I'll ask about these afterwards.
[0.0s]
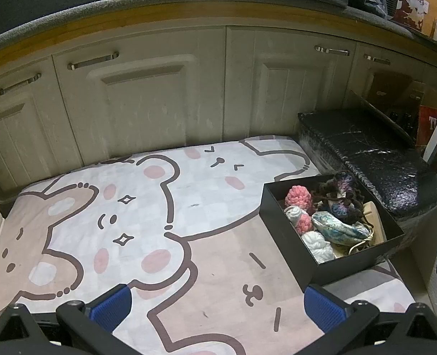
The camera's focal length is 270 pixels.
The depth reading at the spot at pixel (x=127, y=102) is five hundred forty millimetres.
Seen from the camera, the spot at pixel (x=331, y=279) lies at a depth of three hundred fifty-four millimetres.
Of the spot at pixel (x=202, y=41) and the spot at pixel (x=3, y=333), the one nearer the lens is the spot at pixel (x=3, y=333).
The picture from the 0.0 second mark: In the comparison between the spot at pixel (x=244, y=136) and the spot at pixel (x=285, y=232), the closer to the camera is the spot at pixel (x=285, y=232).
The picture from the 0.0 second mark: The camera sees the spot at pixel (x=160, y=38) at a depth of four hundred seventy-three millimetres.
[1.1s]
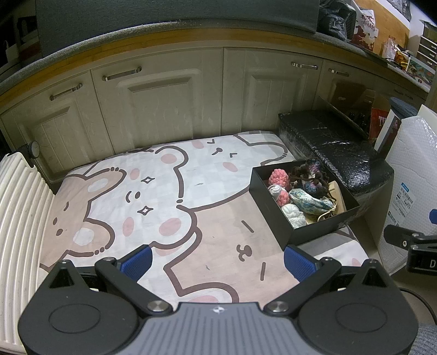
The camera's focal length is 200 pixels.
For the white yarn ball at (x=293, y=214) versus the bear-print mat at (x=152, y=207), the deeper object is the bear-print mat.
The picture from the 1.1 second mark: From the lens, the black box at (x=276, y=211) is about three hundred seventy-four millimetres away.
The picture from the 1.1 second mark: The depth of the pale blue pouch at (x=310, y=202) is three hundred sixty-seven millimetres.
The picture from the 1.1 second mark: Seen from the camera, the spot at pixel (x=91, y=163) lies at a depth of five hundred fifty-six millimetres.
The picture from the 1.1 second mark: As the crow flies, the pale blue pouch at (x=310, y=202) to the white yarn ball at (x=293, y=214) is forty-one millimetres.
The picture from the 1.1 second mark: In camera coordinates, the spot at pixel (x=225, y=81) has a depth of five hundred seven millimetres.
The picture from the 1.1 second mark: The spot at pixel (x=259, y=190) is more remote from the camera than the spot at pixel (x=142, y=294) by three hundred sixty millimetres.
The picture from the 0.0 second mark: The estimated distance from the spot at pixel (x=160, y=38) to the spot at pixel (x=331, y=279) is five hundred twenty-five millimetres.
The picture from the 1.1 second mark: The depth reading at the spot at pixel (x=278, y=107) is six hundred seventeen millimetres.
